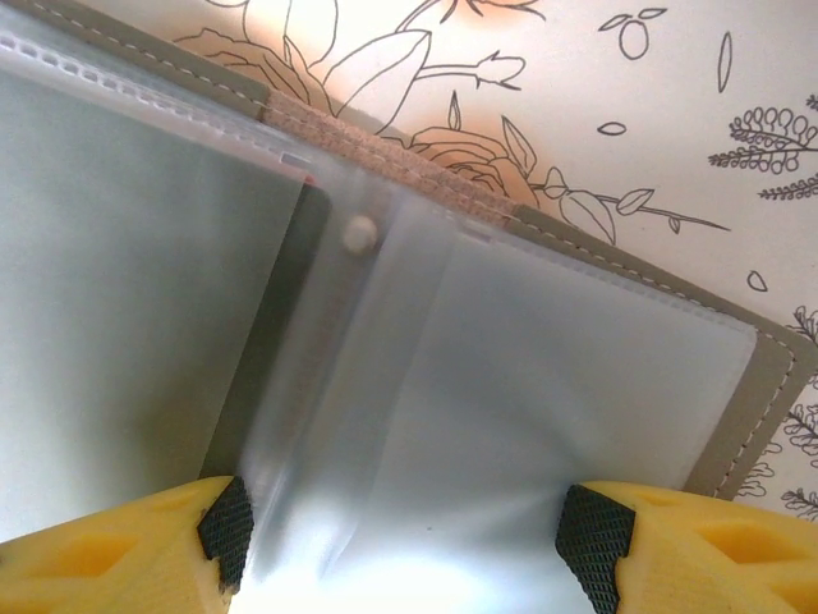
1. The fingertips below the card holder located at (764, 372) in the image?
Yes.
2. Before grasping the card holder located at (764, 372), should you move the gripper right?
Yes.
